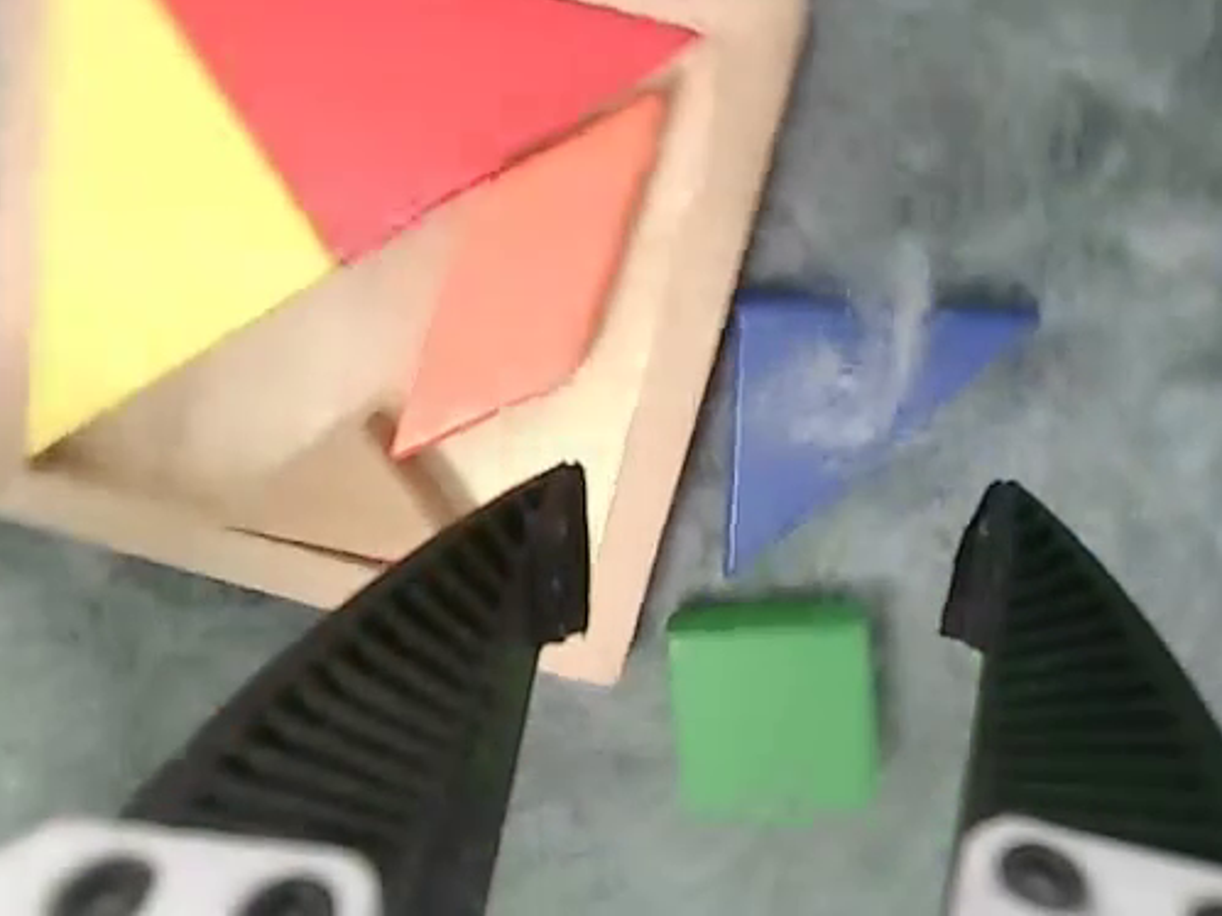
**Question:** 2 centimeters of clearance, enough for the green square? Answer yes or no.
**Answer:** No.

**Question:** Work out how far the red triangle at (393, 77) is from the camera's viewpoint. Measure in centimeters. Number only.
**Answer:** 17.2

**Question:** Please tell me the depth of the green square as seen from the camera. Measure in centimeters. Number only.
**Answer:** 20.0

